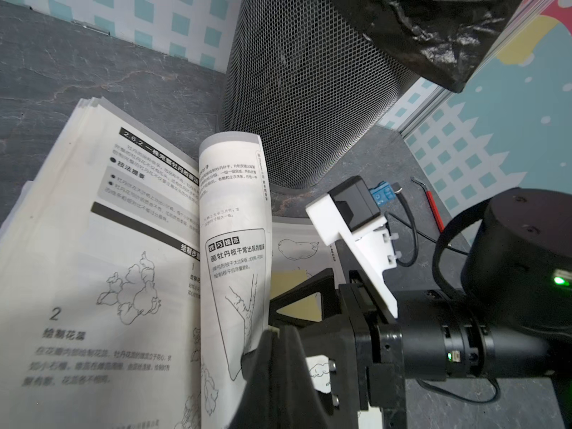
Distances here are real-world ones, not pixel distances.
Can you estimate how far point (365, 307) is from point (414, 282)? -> about 32.5 centimeters
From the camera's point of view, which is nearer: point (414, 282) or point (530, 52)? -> point (414, 282)
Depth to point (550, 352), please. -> about 14.7 centimeters
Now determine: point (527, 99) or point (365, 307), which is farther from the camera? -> point (527, 99)
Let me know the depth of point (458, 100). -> about 72.0 centimeters
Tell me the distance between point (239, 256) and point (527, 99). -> about 78.8 centimeters
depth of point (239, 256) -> about 18.7 centimeters
